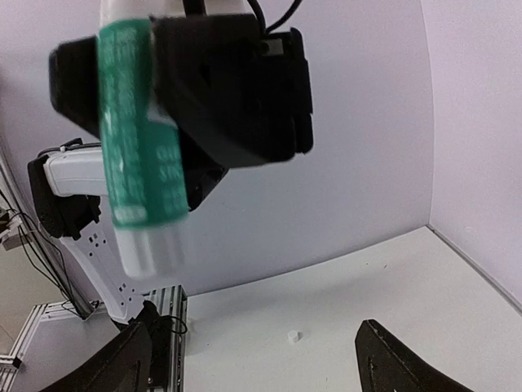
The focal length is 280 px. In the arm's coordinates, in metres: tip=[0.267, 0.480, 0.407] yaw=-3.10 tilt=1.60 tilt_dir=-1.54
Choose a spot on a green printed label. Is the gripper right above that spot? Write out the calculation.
Green printed label: pixel (140, 147)
Where the gripper would land: (253, 339)
Offset right in the picture ~ -0.005 m
Offset up in the picture ~ -0.011 m, ignoring height (the point only appears above the landing spot because of the viewpoint)
Picture right, in the arm's axes = (cos(yaw), sin(yaw)) = (cos(-3.10), sin(-3.10)) = (-0.999, -0.042)
Picture up, in the arm's axes = (-sin(yaw), cos(yaw)) = (0.042, -0.999)
Move = offset right * picture right + offset up * picture up = -0.005 * (-0.999, -0.042) + (-0.011) * (0.042, -0.999) = (0.005, 0.011) m
Target = tip + move = (0.267, 0.480) + (0.005, 0.011) = (0.272, 0.491) m
Length of the move = sqrt(0.005**2 + 0.011**2) = 0.012 m
Lined up (within 0.02 m)? 0.012 < 0.02, so yes
